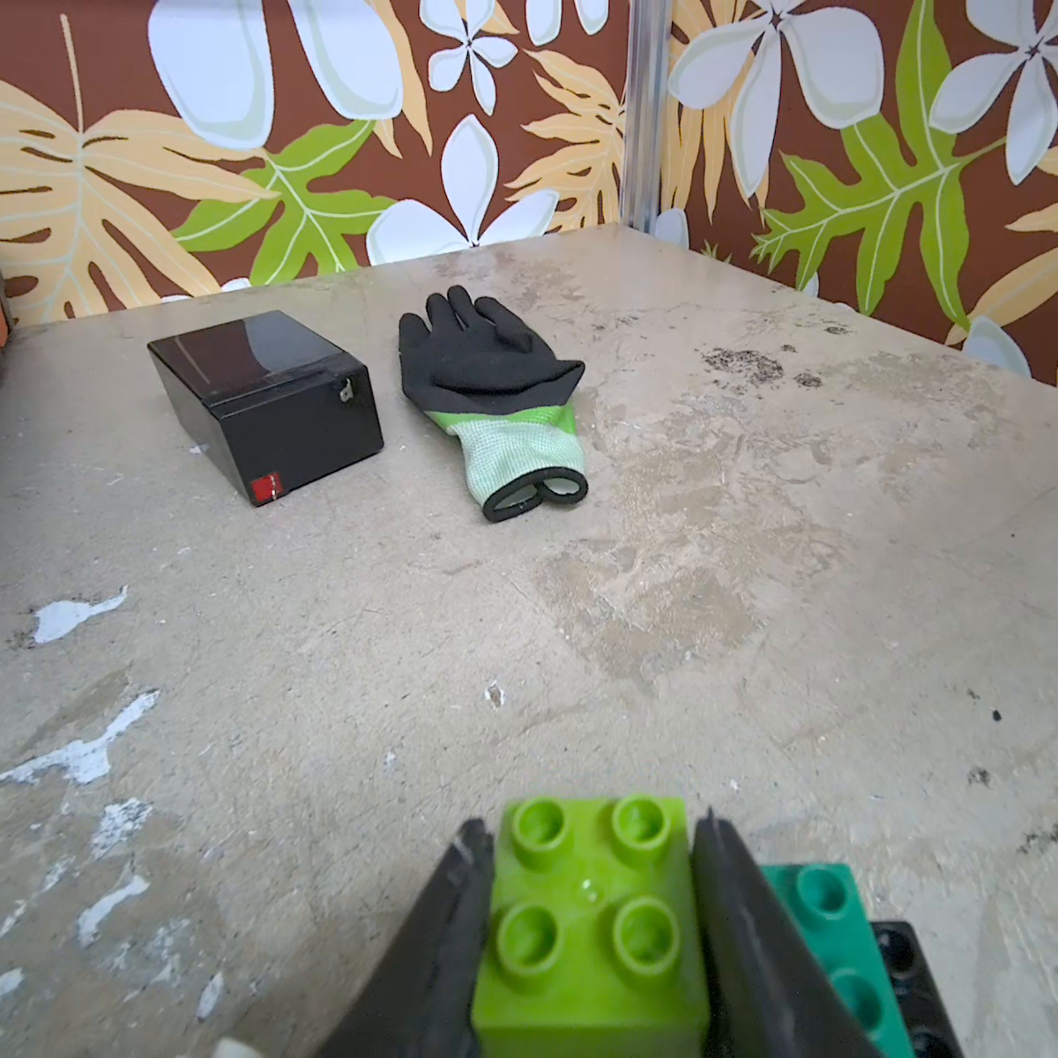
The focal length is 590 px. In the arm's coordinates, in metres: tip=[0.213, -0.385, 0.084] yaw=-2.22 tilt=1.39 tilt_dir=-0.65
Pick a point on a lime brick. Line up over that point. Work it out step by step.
Lime brick: pixel (593, 986)
Going straight down, the gripper lands at: (602, 855)
Gap right in the picture ≈ -0.001 m
Gap up in the picture ≈ -0.018 m
Picture right, in the arm's axes = (cos(yaw), sin(yaw)) = (cos(-2.22), sin(-2.22)) = (-0.605, -0.797)
Picture up, in the arm's axes = (-sin(yaw), cos(yaw)) = (0.797, -0.605)
Move = gap right × picture right + gap up × picture up = -0.001 × (-0.605, -0.797) + (-0.018) × (0.797, -0.605) = (-0.014, 0.012) m
New position = tip + move = (0.213, -0.385) + (-0.014, 0.012) = (0.199, -0.373) m
Distance to move = √((-0.014)² + 0.012²) = 0.018 m
Lined up to begin with (within 0.02 m)? 0.018 < 0.02, so yes
